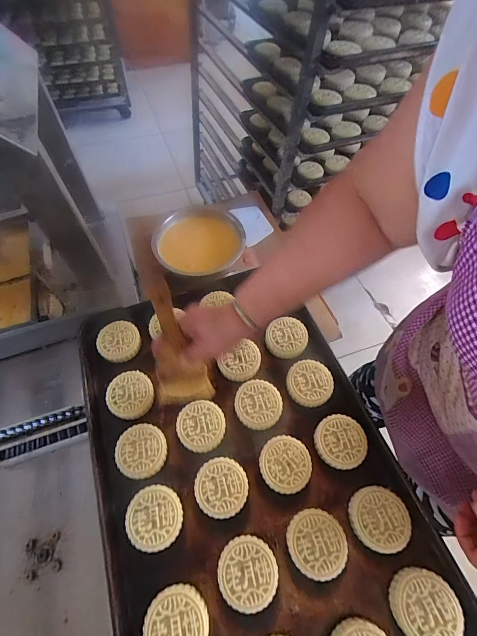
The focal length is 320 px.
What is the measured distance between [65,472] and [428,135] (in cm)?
59.7

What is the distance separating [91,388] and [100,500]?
0.159 metres

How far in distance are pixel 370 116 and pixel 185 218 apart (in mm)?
565

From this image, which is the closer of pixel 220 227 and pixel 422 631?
pixel 422 631

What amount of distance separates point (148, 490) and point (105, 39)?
9.196ft

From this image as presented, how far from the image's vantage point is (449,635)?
39.0cm

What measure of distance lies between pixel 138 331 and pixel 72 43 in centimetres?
237.3

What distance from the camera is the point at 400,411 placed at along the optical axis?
0.601 m

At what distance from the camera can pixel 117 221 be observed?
80.1 cm

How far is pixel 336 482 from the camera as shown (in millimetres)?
477

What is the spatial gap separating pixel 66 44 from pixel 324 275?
8.308 feet

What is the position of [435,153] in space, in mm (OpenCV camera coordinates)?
(137, -117, 226)

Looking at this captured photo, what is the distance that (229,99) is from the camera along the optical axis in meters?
1.026

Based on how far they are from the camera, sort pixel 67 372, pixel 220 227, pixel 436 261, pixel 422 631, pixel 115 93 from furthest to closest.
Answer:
pixel 115 93, pixel 220 227, pixel 67 372, pixel 422 631, pixel 436 261

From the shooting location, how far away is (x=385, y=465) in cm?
48.5

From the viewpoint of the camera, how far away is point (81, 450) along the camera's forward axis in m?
0.499

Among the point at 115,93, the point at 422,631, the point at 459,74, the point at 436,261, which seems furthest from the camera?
the point at 115,93

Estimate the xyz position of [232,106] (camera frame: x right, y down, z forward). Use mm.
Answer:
(-24, -709, 1031)

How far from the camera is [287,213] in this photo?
3.179 feet

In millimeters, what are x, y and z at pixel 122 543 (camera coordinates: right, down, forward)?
(-149, 285, 426)

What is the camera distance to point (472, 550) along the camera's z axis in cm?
38.9

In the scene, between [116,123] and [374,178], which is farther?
[116,123]
